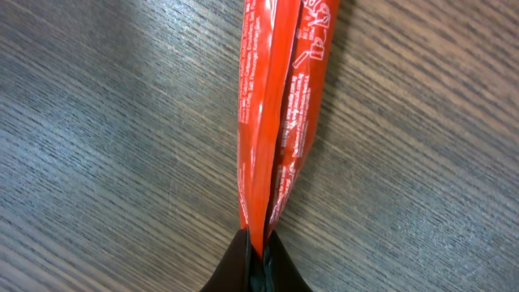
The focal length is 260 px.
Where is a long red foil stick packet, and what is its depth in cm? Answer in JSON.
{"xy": [287, 31], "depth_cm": 7.4}
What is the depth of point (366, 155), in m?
0.090
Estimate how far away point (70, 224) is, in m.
0.107
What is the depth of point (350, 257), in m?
0.097
